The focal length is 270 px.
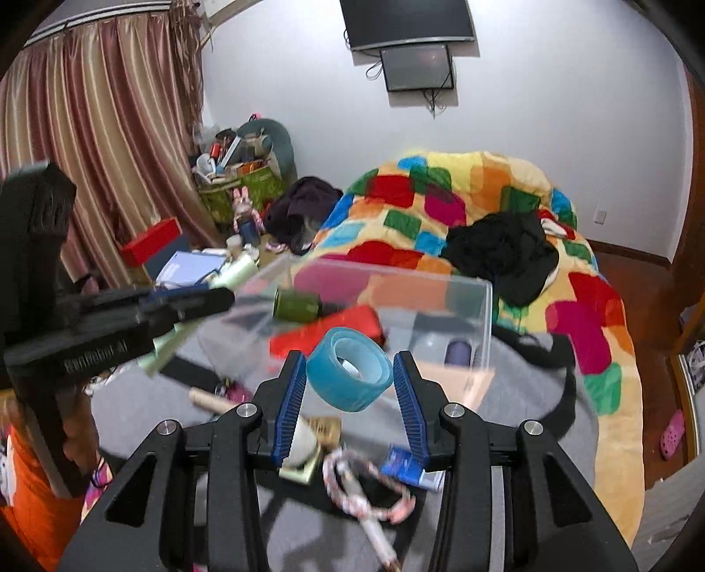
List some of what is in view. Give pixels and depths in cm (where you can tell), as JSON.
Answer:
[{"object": "rope", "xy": [352, 489]}, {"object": "blue tape roll", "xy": [350, 369]}, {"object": "blue packet", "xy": [406, 466], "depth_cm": 16.9}]

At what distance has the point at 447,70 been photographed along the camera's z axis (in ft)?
3.411

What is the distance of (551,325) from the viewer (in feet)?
1.310

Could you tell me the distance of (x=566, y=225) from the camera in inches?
24.35

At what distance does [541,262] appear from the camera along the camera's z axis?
527 mm

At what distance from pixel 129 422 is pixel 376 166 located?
182.4 cm

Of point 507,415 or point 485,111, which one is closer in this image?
point 507,415

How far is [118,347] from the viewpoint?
7.9 centimetres

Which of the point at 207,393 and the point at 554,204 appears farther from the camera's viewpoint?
the point at 554,204

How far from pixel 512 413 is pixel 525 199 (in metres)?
0.754

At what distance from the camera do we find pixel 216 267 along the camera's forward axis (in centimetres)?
88.5

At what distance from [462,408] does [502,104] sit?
173.6 centimetres

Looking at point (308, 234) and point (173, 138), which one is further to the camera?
point (173, 138)

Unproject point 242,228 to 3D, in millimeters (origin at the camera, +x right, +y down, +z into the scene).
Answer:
(-475, -290, 1156)

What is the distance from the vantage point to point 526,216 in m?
0.657

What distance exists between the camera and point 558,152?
43.29 inches

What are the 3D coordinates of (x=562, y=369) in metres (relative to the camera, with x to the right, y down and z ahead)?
(0.216, 0.078, 0.202)

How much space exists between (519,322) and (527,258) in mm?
193
